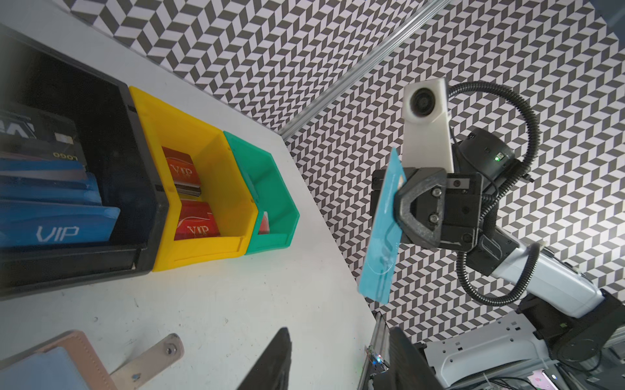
To be horizontally centred in the photo, the yellow bin seen at (172, 129) would need to move right.
The vertical direction in the picture that takes the green bin seen at (255, 160) to the black bin seen at (85, 88) is up.
Pushing the black bin seen at (85, 88) to the blue card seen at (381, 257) moves it, in depth from the camera, closer
Since the black bin seen at (85, 88) won't move, the blue card must go to the left in the image to meet it.
To get the blue card seen at (381, 257) to the position of the green bin seen at (255, 160), move it in camera terms 0.183 metres left, 0.120 metres up and 0.303 metres forward.
